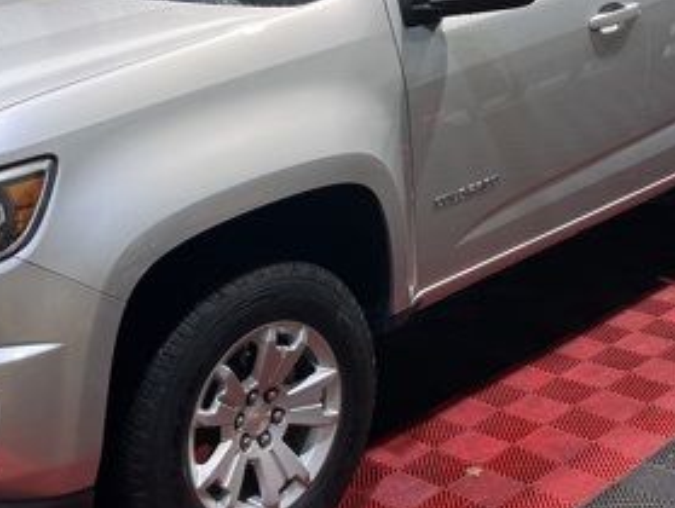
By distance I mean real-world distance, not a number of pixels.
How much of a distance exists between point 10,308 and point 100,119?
0.38 metres

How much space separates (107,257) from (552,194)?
1559 mm

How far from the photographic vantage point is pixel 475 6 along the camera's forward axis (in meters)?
2.67

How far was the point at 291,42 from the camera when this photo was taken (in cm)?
249

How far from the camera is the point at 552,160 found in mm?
3214

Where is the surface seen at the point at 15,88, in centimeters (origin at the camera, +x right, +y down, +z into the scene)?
(-60, -31, 216)

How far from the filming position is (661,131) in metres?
3.65

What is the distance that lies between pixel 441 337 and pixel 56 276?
211 cm

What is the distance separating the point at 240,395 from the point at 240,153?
0.52m

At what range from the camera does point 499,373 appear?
3.69 m

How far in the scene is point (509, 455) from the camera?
319cm

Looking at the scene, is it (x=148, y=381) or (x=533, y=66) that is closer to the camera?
(x=148, y=381)

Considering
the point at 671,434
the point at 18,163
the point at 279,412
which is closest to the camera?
the point at 18,163

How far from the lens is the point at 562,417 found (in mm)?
3387

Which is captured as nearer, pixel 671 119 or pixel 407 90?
pixel 407 90

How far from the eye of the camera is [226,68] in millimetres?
2362

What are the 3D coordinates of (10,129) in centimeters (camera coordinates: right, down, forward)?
(-57, -22, 204)

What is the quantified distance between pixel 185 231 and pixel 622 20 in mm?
1659

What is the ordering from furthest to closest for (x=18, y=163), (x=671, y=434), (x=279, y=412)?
1. (x=671, y=434)
2. (x=279, y=412)
3. (x=18, y=163)

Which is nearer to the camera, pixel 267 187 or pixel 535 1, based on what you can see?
pixel 267 187

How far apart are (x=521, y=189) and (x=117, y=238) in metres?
1.37

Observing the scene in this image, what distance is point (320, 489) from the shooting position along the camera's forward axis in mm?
2706

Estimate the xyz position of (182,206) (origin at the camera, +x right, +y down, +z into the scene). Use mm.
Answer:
(-293, -90, 2209)
